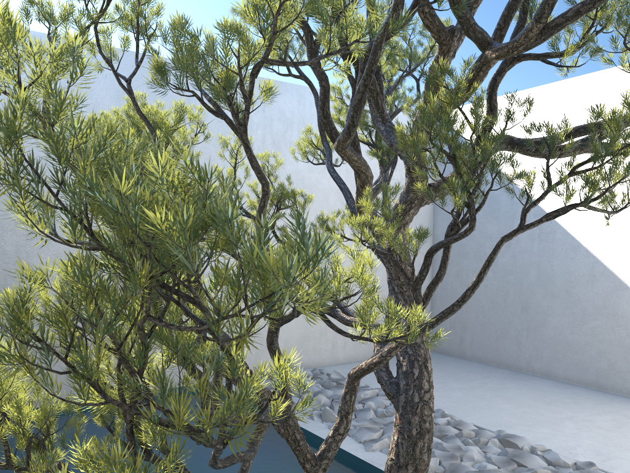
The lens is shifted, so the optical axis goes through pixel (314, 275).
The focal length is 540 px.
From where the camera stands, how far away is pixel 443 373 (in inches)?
208

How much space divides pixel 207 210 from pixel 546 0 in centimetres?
106

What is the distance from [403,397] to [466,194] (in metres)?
0.95

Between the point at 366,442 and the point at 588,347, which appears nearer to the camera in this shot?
the point at 366,442

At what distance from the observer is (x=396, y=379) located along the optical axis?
2.17 meters

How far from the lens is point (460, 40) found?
1.82m

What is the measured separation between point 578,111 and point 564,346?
2.12m

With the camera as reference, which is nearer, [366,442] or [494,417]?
[366,442]

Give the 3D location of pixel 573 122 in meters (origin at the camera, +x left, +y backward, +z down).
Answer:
(-2.32, -4.88, -1.37)

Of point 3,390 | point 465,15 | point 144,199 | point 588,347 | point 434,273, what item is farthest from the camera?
point 434,273

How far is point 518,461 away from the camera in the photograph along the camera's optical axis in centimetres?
310

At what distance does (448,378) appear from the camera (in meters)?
5.10

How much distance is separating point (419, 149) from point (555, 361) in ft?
14.3

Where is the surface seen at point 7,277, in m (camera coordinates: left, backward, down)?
(2.21, -3.92, 0.01)

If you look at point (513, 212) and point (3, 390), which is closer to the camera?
point (3, 390)

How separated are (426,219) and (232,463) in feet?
18.1

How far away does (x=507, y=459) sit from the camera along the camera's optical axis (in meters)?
3.13

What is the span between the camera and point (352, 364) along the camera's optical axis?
5.64 m

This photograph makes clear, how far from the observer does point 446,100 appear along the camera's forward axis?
5.17 feet

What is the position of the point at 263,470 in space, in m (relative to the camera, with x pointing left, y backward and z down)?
(0.30, -3.12, 1.12)

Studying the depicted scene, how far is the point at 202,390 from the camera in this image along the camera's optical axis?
25.4 inches

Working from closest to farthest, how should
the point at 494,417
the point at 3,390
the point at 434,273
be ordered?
the point at 3,390 → the point at 494,417 → the point at 434,273

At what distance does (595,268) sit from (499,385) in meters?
1.32
